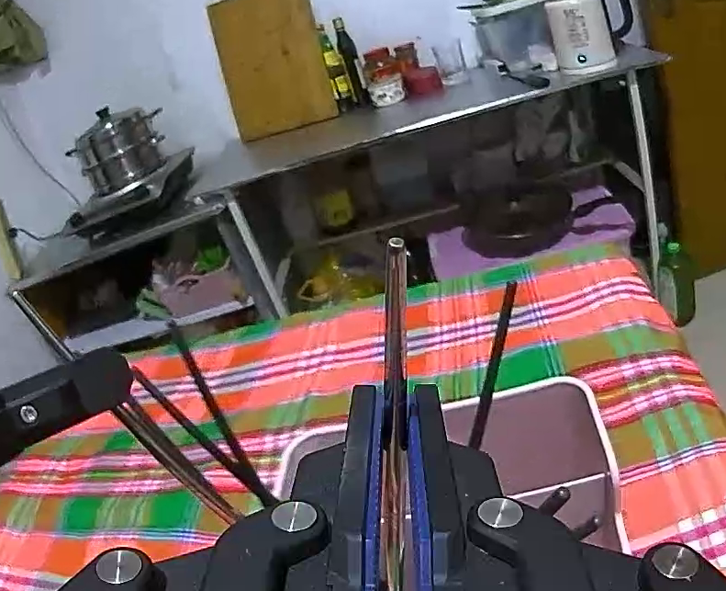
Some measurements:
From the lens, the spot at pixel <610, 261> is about 1.8 feet away.
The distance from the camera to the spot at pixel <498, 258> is 4.5 feet.
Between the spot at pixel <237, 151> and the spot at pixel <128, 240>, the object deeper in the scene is the spot at pixel <237, 151>.
